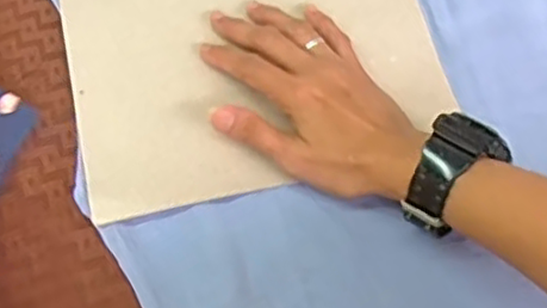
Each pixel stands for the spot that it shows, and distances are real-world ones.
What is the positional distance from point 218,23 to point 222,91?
53 millimetres

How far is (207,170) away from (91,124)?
8.5 cm

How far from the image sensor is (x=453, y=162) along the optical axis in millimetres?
419

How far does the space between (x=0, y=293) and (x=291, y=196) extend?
0.19 m

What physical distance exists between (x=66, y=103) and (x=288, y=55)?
16.1 cm

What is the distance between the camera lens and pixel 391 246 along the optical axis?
1.517ft

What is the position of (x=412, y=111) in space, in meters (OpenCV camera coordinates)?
(0.095, -0.029, 0.500)

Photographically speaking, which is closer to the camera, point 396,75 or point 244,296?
point 244,296

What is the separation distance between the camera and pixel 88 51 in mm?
514

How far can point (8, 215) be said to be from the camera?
0.48 m

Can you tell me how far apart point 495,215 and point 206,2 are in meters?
0.26

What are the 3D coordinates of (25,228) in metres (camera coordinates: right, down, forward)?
(-0.161, 0.048, 0.477)

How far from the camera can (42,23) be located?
0.54 m

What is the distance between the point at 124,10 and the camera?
1.734 feet

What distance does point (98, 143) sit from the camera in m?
0.48

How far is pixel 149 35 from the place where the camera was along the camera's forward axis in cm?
52.1

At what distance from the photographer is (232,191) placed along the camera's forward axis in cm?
47.6

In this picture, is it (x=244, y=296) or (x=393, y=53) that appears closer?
(x=244, y=296)

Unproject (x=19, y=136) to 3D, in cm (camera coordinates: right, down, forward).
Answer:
(-17.1, -1.2, 49.2)

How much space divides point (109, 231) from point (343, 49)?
0.647 feet
